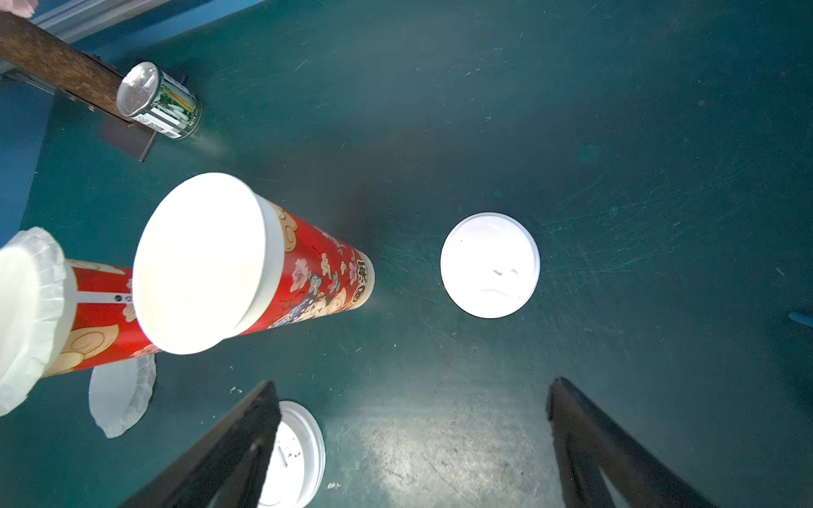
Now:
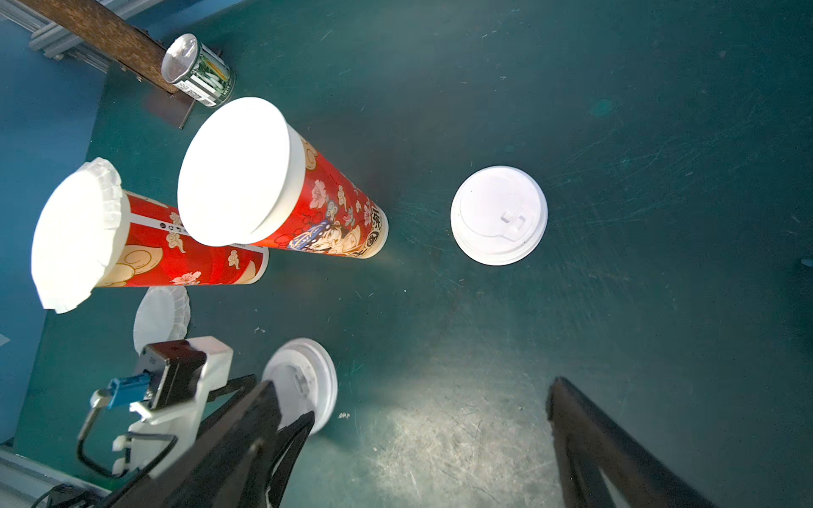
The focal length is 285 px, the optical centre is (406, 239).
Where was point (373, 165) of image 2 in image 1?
[356, 207]
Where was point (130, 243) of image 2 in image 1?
[77, 327]
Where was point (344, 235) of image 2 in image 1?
[329, 302]
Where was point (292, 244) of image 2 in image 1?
[272, 326]
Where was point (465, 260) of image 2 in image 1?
[457, 311]
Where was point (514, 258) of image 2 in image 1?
[508, 311]
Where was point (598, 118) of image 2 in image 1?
[586, 164]
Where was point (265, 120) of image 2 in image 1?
[236, 202]
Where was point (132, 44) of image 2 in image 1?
[82, 72]
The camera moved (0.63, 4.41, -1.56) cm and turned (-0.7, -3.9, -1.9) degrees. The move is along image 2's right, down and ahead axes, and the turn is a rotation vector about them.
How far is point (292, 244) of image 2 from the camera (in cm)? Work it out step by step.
Same point in image 1: (272, 326)
Lens distortion: small
With the camera's turn undone = (272, 326) rotated by (0.7, 3.9, 1.9) degrees = (293, 316)
Shift in y = 316 - 244 = 72 px
Pixels from centre = 316 - 239 = 77 px
Depth = (focal length * move down - pixels from centre * move ahead) / shift = (285 * 4.41 - 77 * (-1.56)) / 72 = (1256.85 - (-120.12)) / 72 = 1376.97 / 72 = 19.1 cm
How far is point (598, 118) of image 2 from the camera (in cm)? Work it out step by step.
Same point in image 1: (586, 164)
Lens distortion: small, but non-square pixels can throw off triangulation
Estimated depth: about 27.3 cm
